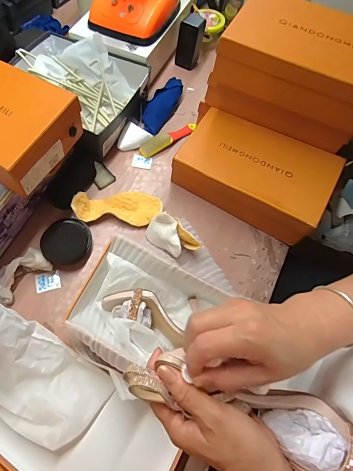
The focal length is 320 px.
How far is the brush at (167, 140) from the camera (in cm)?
77.2
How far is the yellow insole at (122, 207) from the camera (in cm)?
66.8
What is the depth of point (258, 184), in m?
0.615
